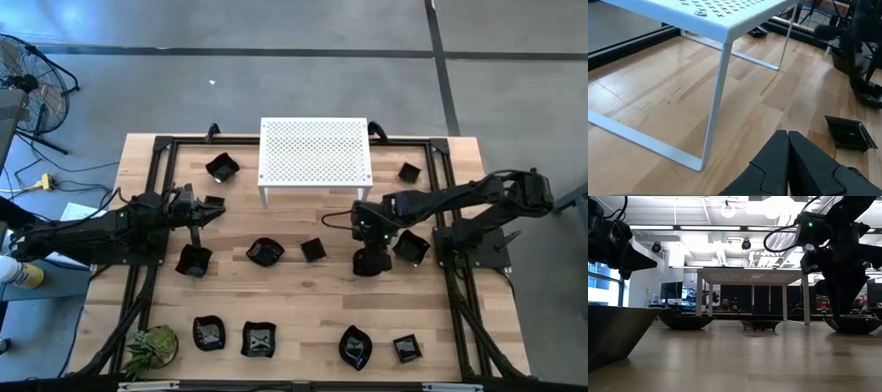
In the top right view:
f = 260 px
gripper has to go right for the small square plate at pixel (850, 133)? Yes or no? Yes.
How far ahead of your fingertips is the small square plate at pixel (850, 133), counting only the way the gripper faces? 9.4 inches.
